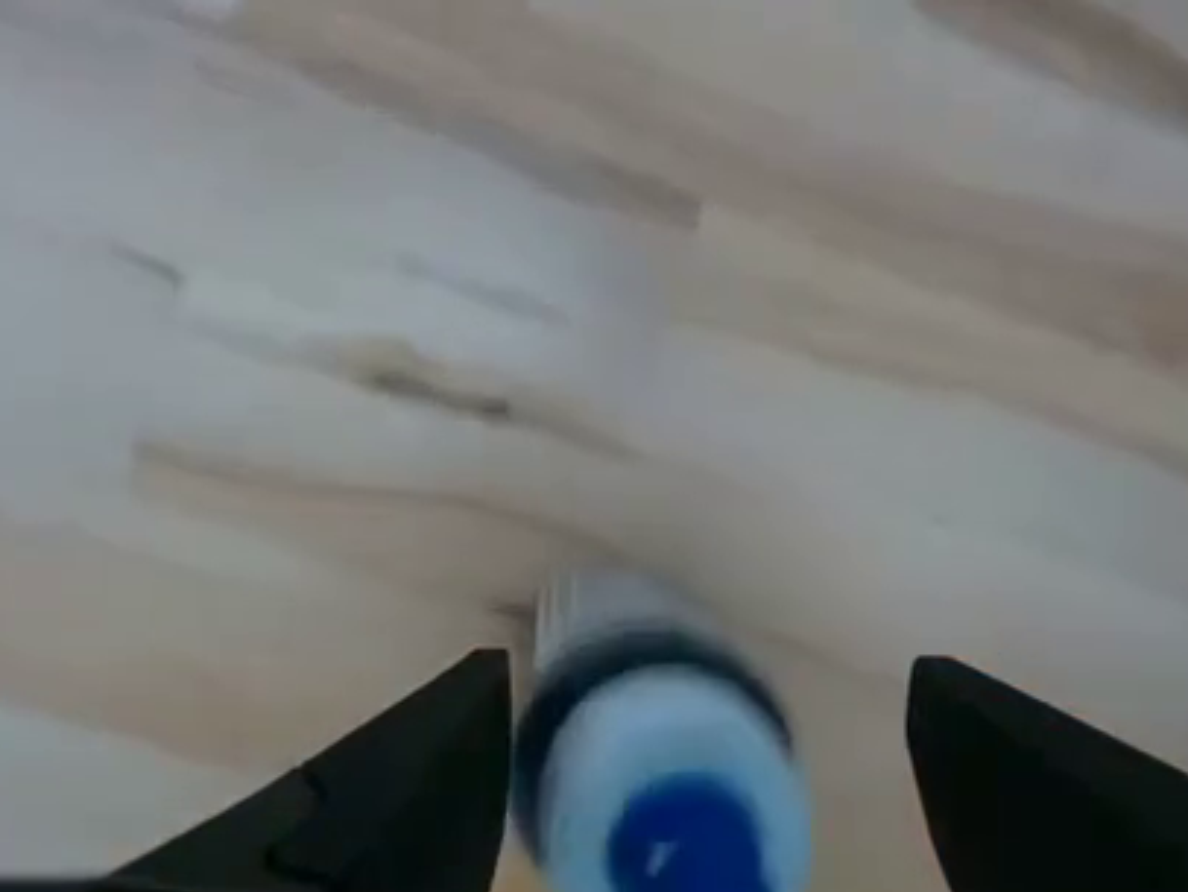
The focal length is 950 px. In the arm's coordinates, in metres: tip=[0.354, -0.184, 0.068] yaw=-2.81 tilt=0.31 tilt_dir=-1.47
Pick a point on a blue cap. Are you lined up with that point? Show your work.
Blue cap: at (668, 802)
Going straight down, the gripper lands at: (717, 693)
Gap right in the picture ≈ -0.008 m
Gap up in the picture ≈ -0.006 m
Picture right, in the arm's axes = (cos(yaw), sin(yaw)) = (cos(-2.81), sin(-2.81)) = (-0.946, -0.326)
Picture up, in the arm's axes = (-sin(yaw), cos(yaw)) = (0.326, -0.946)
Move = gap right × picture right + gap up × picture up = -0.008 × (-0.946, -0.326) + (-0.006) × (0.326, -0.946) = (0.006, 0.008) m
New position = tip + move = (0.354, -0.184) + (0.006, 0.008) = (0.360, -0.176) m
Length of the move = √(0.006² + 0.008²) = 0.010 m
Lined up (within 0.02 m)? 0.010 < 0.02, so yes
